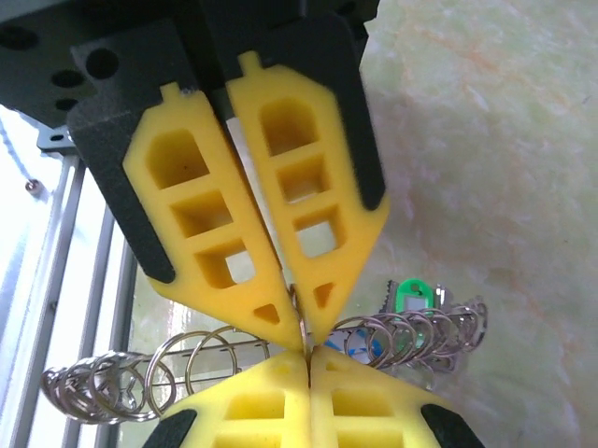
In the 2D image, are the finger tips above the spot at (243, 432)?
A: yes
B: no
A
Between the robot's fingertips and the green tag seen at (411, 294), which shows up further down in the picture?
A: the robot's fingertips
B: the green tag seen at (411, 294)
A
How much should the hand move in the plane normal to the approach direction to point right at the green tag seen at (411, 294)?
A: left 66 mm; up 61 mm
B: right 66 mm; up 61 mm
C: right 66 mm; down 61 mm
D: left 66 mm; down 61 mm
C
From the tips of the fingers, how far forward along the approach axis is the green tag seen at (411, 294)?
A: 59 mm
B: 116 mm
B
